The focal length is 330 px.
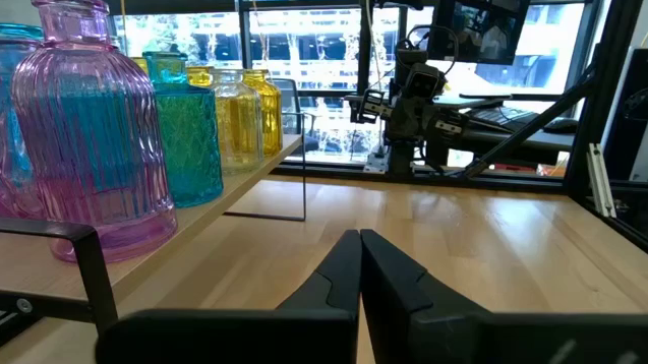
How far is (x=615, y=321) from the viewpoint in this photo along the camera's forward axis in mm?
35

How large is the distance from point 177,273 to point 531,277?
0.44 meters

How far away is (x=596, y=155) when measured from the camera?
63.4cm

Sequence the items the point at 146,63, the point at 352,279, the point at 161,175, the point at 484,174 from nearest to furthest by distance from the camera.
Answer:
the point at 352,279 < the point at 161,175 < the point at 146,63 < the point at 484,174

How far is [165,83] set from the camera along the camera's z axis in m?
0.28

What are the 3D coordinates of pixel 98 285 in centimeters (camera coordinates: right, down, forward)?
(-11.7, 5.4, 16.9)

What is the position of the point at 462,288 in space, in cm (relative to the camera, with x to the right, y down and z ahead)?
(16.2, 12.5, 38.2)

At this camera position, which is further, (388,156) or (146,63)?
(388,156)

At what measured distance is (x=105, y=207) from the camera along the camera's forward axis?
0.21m

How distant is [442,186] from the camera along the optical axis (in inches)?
28.41

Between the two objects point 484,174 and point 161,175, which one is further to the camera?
point 484,174

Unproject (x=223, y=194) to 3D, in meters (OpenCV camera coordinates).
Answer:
(-0.093, 0.012, 0.305)

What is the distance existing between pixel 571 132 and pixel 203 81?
0.91 metres

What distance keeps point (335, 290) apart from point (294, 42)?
190.9 cm

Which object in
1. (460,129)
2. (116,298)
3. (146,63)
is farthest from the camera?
(460,129)

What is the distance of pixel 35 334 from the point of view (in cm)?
31.5

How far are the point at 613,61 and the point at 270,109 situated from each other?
24.19 inches

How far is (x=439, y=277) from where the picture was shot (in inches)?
15.89

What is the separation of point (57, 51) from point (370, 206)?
500 mm

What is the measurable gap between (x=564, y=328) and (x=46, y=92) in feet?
0.82

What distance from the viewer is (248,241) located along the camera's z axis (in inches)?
19.17

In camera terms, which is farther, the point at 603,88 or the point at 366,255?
the point at 603,88

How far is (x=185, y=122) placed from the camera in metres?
0.26
